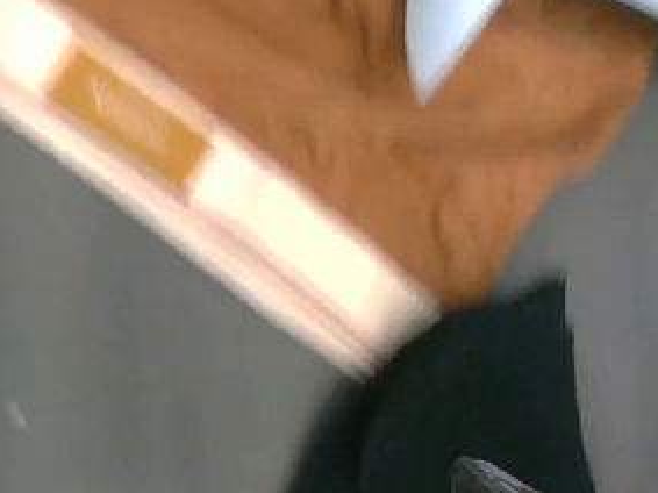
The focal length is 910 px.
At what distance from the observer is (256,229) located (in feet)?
1.04

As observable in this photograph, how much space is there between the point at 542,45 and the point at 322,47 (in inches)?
3.42

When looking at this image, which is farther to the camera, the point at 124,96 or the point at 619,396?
the point at 619,396

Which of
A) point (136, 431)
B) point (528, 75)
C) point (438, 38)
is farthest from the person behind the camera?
point (528, 75)

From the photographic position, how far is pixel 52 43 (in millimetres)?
299

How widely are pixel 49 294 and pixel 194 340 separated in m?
0.05

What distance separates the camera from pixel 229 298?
0.31 m

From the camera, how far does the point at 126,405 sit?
0.947 ft

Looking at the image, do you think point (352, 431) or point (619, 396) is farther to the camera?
point (619, 396)

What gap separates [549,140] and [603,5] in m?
0.06

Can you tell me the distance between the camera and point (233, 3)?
32.4cm

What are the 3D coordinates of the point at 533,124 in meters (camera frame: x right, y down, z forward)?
(0.074, -0.044, 0.358)

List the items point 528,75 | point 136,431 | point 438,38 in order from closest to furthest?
point 136,431, point 438,38, point 528,75

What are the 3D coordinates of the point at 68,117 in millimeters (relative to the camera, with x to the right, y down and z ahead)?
(-86, -42, 297)

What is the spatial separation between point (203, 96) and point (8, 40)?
0.07 metres

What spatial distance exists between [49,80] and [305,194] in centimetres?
9.5

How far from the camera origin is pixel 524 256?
1.200 ft

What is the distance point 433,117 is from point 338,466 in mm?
128

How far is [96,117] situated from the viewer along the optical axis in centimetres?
30.0

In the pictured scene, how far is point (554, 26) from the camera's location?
0.37m

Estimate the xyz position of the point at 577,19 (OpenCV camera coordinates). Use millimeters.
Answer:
(93, -85, 378)

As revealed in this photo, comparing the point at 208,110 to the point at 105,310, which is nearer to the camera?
the point at 105,310

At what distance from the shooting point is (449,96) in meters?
0.34
